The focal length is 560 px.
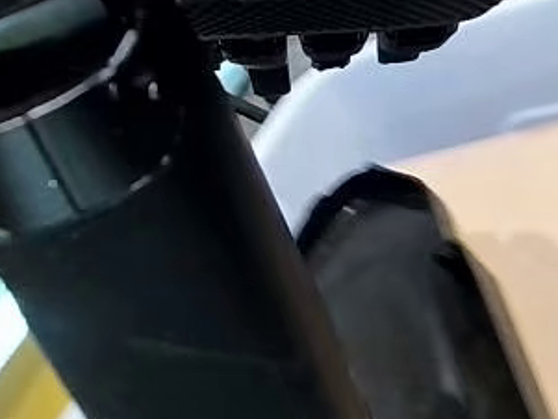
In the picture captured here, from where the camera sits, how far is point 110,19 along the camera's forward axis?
0.059 meters

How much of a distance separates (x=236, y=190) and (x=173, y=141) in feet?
0.037

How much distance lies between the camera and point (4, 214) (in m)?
0.063

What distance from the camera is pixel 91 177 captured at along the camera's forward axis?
6.1 cm

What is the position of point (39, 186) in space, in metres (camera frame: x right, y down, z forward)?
(-0.026, -0.003, 0.061)

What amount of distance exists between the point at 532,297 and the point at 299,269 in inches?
9.43

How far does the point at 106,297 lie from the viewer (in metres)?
0.068

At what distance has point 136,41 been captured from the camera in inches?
2.36

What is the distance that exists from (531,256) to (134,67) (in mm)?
288

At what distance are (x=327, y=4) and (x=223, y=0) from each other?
1.3 cm

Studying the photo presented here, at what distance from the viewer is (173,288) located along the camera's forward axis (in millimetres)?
69

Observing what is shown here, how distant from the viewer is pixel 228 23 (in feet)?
0.242

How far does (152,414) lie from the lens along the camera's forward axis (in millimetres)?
78

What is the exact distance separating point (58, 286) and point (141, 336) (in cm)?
1.2

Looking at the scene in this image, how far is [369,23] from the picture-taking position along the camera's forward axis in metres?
0.077

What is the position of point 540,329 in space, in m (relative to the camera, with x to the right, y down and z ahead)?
(0.125, 0.057, 0.275)

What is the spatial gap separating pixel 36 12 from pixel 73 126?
13mm

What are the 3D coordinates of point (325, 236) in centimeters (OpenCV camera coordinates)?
(3.1, 1.8, 38.6)
